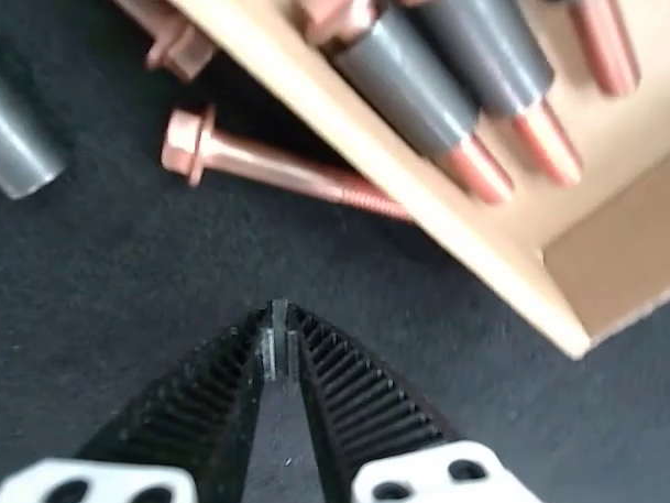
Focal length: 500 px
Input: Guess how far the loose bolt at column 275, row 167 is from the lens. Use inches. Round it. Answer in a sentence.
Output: Relative to the camera, the loose bolt at column 275, row 167 sits at a depth of 5 in.
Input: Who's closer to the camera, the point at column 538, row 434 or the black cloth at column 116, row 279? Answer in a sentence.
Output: From the camera's viewpoint, the closer of the point at column 538, row 434 and the black cloth at column 116, row 279 is the black cloth at column 116, row 279.
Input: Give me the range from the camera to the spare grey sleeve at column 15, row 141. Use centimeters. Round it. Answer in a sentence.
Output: The spare grey sleeve at column 15, row 141 is at a depth of 12 cm.
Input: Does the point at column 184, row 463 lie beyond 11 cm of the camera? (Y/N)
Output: N
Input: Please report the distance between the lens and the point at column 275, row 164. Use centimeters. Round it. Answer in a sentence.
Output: The depth of the point at column 275, row 164 is 13 cm.
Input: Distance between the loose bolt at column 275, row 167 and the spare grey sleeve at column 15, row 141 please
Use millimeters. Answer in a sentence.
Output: The real-world distance between the loose bolt at column 275, row 167 and the spare grey sleeve at column 15, row 141 is approximately 63 mm.
